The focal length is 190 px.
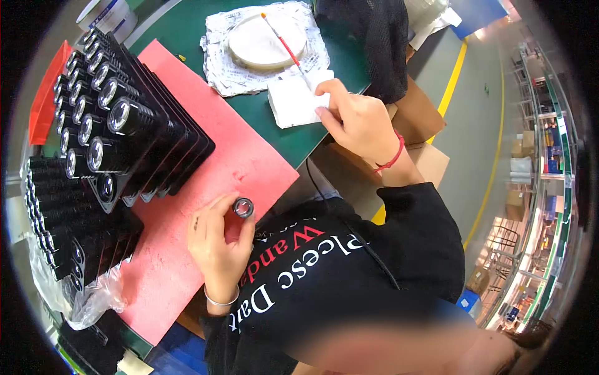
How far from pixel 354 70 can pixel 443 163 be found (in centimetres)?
81.1

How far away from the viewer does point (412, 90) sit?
68.8 centimetres

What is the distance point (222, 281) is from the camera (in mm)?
208

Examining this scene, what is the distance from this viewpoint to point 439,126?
28.98 inches

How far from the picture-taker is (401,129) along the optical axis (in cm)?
81.2

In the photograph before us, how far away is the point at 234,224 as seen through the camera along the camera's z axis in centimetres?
24.3

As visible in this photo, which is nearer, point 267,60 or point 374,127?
point 374,127

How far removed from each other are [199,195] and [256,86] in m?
0.174

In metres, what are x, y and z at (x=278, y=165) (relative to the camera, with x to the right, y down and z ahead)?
(-0.026, -0.023, 0.253)

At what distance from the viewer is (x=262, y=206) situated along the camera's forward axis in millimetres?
254

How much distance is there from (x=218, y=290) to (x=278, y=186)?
17.1 cm

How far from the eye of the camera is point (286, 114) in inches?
9.86

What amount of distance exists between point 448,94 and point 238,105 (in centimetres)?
190.9

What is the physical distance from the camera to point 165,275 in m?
0.230

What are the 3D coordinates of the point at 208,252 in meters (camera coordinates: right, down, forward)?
(-0.097, 0.074, 0.182)

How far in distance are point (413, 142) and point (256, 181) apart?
2.920 ft

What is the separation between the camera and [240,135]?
0.794 ft

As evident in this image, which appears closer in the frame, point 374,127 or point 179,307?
point 374,127

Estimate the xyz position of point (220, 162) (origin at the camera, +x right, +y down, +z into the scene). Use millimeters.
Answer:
(-104, -29, 241)

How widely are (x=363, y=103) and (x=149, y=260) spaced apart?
38.9cm
